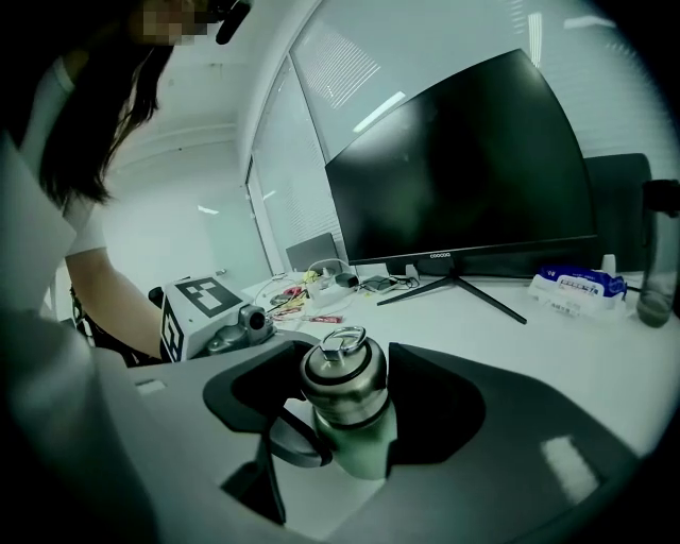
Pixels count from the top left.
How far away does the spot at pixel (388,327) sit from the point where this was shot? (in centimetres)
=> 31.1 cm
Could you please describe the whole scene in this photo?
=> A wide, fisheye view shows a white desk in an office, with a gripper's jaws around a bottle in the foreground. A large monitor stands on the desk, along with tangled cables and a packet that looks like wipes. A person with long hair is at the left, beside a device with black and white square markers.
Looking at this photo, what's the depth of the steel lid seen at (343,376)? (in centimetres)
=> 7.0 cm
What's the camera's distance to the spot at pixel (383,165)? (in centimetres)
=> 35.1 cm
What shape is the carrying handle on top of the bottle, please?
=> A loop, like a ring
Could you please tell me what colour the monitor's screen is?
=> Black
